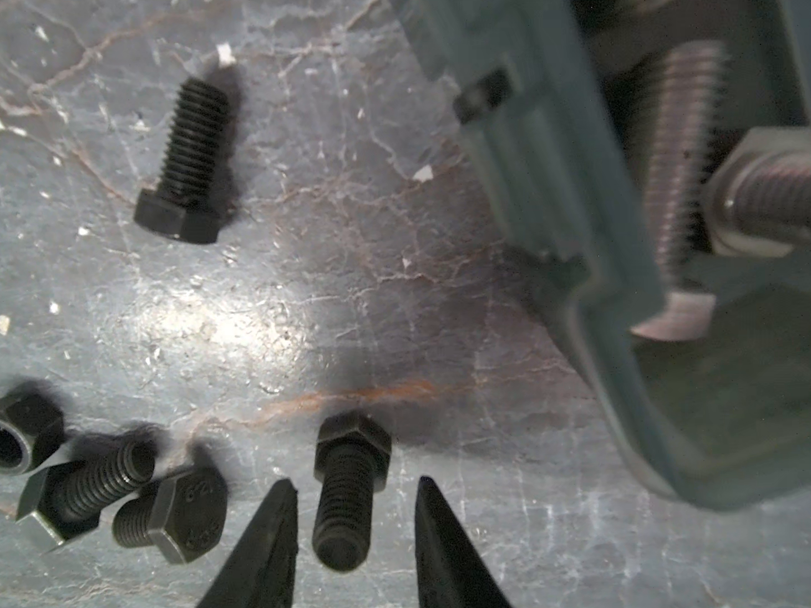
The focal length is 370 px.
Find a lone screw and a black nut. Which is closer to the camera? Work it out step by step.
Lone screw: at (186, 158), depth ≈ 8.2 cm
Black nut: at (11, 433), depth ≈ 11.0 cm
Depths: 8.2 < 11.0
Answer: lone screw
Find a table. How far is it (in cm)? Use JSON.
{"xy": [236, 319], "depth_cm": 10.6}
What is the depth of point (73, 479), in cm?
11.3
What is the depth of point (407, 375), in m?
0.107
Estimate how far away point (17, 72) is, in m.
0.091
